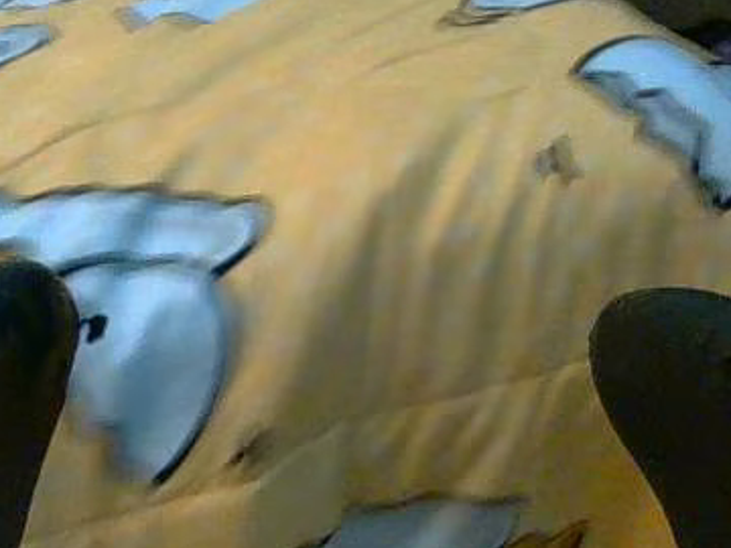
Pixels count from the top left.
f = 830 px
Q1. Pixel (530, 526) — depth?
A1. 46.8 centimeters

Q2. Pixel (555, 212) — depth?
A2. 41.2 centimeters

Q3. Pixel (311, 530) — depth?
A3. 41.3 centimeters

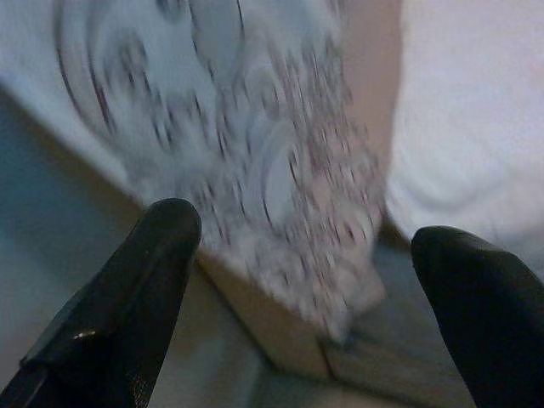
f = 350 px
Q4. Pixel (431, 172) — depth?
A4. 29.4 centimeters

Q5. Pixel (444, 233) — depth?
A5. 9.3 centimeters

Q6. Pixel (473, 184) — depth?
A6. 28.4 centimeters

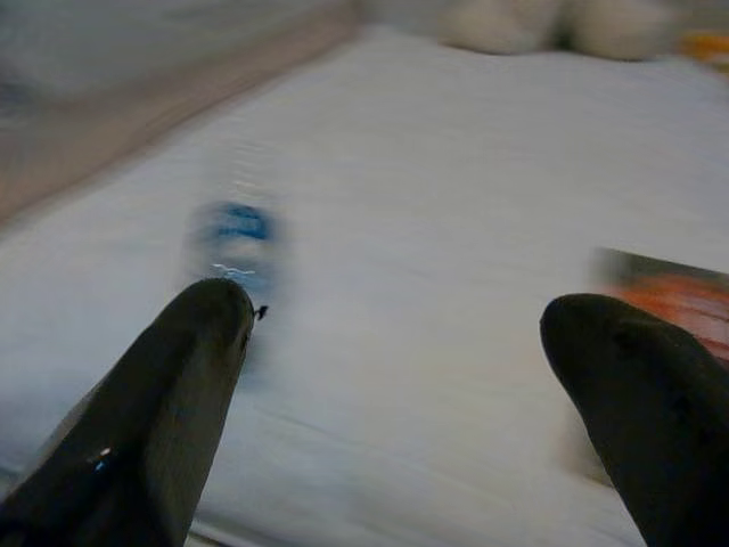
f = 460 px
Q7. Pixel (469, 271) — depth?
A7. 38.3 centimeters

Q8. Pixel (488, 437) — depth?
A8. 26.8 centimeters

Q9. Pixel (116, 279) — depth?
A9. 36.7 centimeters

